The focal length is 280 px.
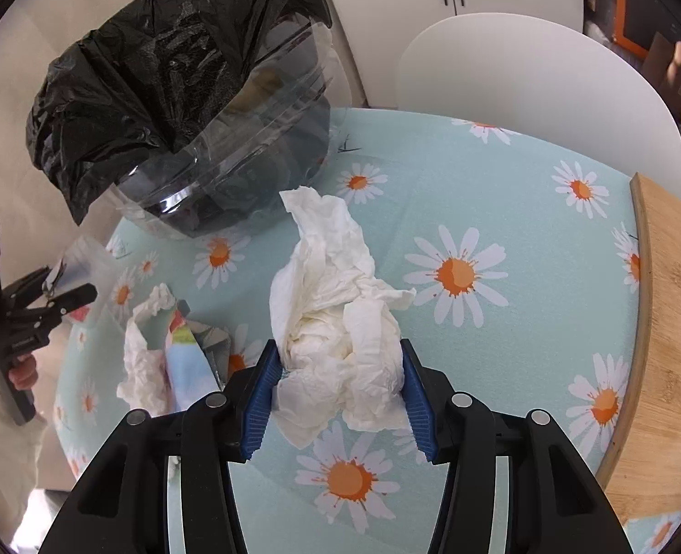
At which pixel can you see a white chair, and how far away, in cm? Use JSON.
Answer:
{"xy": [541, 85], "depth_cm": 20.6}

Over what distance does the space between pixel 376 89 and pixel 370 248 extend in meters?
1.370

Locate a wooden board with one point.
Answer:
[665, 337]

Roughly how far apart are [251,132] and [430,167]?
132mm

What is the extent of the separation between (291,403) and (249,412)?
0.083ft

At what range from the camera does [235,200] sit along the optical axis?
0.162 m

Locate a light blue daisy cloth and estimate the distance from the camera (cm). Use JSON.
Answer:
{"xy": [496, 200], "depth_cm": 16.9}

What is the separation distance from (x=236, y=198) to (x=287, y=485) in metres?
0.182

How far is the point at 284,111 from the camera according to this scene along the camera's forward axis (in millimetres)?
140

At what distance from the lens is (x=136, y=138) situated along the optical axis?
0.294 feet

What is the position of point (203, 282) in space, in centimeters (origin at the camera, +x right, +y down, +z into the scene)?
(-11.5, 0.5, 21.8)

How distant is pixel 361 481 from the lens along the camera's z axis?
5.02 inches

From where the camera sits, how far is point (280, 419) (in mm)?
99

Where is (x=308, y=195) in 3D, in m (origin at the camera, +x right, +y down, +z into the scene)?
(-0.014, -0.035, 0.118)

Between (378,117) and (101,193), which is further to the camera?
(378,117)

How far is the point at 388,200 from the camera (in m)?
0.194

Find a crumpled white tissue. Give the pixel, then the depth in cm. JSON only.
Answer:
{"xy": [335, 311], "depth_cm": 10.7}

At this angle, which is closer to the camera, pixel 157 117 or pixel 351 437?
pixel 157 117

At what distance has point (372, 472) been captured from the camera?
0.128 meters

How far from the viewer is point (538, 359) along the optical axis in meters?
0.124

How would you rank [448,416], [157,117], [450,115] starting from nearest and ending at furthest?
[448,416] < [157,117] < [450,115]
